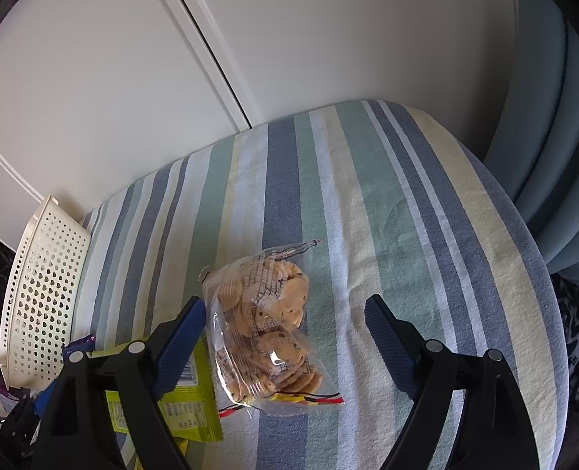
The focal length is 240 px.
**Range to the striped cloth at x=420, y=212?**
15.1 cm

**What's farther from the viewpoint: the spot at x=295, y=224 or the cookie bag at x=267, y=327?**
the spot at x=295, y=224

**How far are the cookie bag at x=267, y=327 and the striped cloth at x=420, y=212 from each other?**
12.8 cm

